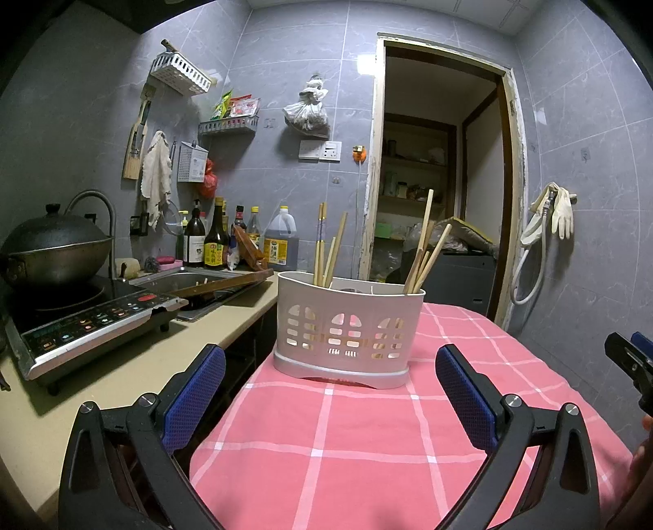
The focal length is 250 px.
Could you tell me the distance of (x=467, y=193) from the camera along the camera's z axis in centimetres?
185.5

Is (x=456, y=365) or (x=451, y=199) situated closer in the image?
(x=456, y=365)

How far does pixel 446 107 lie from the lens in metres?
1.77

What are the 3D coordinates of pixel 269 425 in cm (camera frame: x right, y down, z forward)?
(-5.8, 15.0, 21.2)

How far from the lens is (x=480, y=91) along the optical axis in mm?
1256

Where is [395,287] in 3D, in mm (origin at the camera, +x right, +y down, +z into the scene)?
(93, 16, 336)

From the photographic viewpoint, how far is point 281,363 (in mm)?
317

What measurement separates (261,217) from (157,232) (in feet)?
1.46

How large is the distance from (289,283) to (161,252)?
0.79 metres

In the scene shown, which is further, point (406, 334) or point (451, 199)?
point (451, 199)

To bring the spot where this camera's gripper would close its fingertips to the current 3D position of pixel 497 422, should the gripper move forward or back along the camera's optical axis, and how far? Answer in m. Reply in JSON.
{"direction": "back", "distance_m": 0.076}

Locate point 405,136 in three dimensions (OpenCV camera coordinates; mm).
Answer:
(751, -1339, 2072)

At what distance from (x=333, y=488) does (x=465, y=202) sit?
2.29 meters

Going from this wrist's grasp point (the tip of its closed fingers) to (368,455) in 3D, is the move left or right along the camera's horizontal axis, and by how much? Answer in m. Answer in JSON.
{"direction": "right", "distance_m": 0.037}

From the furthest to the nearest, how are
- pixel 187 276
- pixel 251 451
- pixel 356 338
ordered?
pixel 187 276 > pixel 356 338 > pixel 251 451

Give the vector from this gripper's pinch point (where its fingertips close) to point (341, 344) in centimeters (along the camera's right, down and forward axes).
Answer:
(1.7, 4.8, 16.2)

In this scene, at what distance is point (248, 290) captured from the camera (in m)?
0.65

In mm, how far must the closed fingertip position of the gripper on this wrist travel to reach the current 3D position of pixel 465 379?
74

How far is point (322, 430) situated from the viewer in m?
0.21

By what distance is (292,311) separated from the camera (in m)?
0.30

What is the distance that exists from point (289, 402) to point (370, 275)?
2096 millimetres

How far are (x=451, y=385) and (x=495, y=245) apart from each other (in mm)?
1554

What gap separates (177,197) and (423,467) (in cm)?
109.9

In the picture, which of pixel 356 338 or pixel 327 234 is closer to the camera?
pixel 356 338

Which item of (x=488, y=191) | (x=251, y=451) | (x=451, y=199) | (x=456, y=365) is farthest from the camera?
(x=451, y=199)

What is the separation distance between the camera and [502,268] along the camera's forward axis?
1015 mm

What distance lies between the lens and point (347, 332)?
0.947ft
